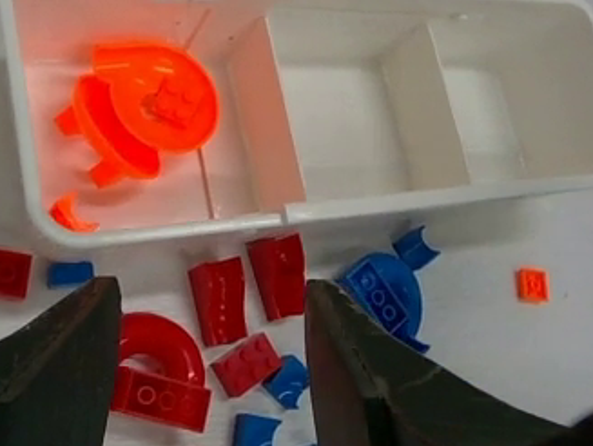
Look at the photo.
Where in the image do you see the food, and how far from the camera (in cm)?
Not in view
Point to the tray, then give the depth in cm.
(x=340, y=126), 34.0 cm
